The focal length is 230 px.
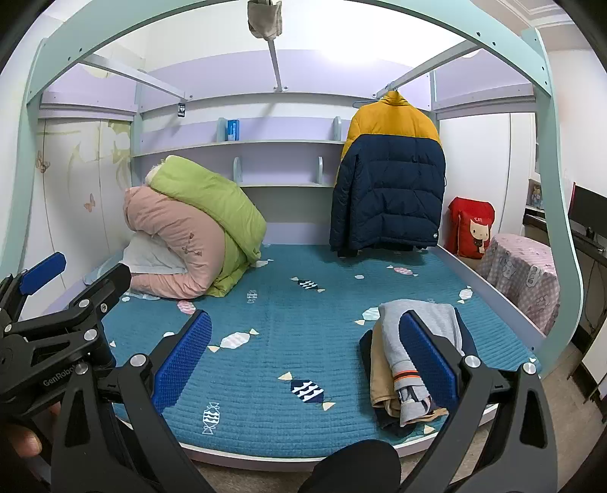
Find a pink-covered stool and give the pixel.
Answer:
(524, 273)

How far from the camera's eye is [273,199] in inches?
52.53

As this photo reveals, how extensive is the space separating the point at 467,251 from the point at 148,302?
72.43 inches

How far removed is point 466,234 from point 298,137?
1.234 meters

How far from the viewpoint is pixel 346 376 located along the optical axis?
55.0 centimetres

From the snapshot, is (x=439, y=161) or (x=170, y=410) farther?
(x=439, y=161)

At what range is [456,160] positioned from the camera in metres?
1.211

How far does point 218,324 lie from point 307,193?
34.73 inches

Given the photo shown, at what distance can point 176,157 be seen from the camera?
2.931 ft

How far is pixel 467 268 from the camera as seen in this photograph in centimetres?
93.4

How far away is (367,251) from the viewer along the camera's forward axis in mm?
1325

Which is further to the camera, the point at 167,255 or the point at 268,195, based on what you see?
the point at 268,195

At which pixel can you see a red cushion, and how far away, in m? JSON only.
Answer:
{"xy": [470, 228], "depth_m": 1.235}

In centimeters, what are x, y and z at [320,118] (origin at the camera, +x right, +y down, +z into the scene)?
(10.2, -72.4, 115.7)

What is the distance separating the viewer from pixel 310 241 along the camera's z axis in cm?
142.2

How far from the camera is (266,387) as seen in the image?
515 millimetres

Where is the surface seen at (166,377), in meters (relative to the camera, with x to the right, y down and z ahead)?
(-0.054, 0.052, 0.070)

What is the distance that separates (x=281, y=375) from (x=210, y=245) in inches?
21.34

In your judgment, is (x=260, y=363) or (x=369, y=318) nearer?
(x=260, y=363)
